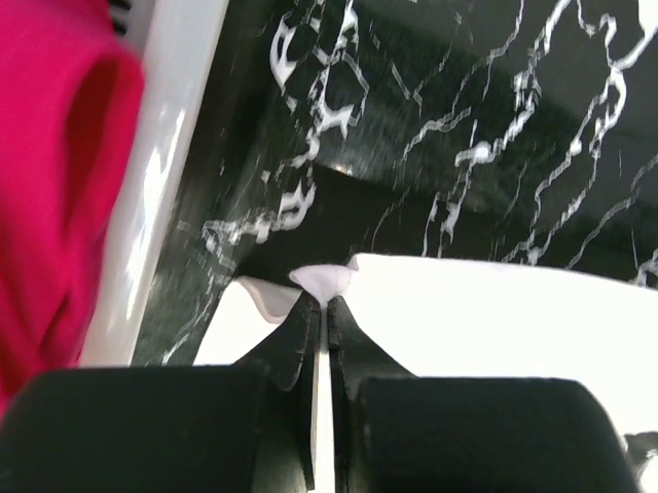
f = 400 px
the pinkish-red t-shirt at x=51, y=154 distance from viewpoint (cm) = 8
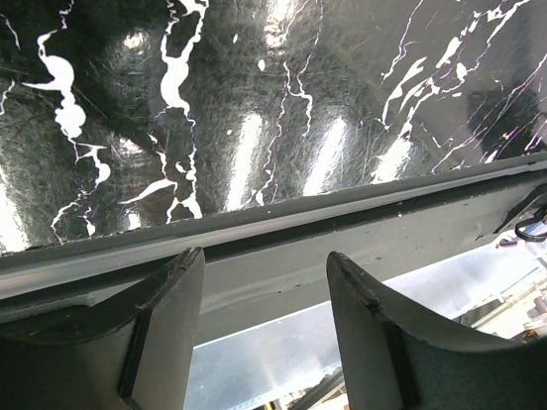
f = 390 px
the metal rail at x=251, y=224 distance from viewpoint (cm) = 22
